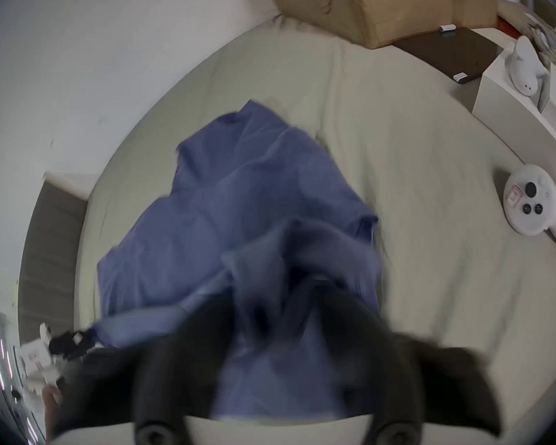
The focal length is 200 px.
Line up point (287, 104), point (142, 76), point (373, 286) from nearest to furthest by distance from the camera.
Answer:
point (373, 286)
point (287, 104)
point (142, 76)

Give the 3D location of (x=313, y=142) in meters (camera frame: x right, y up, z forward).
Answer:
(0.040, 0.089, 0.207)

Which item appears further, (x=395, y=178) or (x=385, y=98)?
(x=385, y=98)

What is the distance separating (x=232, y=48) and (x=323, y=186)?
664mm

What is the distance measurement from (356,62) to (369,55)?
0.114ft

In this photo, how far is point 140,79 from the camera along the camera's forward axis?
0.551 meters

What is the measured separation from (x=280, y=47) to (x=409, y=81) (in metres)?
0.327

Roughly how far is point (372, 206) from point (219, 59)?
2.228ft

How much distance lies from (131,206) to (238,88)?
371mm

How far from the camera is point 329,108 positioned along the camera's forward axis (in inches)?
8.93

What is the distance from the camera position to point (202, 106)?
1.265ft

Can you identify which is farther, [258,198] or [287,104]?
[287,104]

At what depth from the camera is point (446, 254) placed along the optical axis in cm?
13.0

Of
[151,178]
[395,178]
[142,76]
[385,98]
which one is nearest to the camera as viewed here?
[395,178]

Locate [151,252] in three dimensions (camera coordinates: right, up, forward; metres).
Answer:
(-0.213, -0.055, 0.291)

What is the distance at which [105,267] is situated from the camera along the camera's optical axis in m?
0.347

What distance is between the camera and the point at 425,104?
17.0cm

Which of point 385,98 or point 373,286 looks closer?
point 373,286

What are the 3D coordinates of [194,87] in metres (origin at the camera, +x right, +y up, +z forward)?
(-0.258, 0.409, 0.476)

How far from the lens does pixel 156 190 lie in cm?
35.0

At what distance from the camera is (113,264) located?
0.338 metres

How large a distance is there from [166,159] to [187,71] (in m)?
0.566

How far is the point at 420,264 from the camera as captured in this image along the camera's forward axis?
140 millimetres
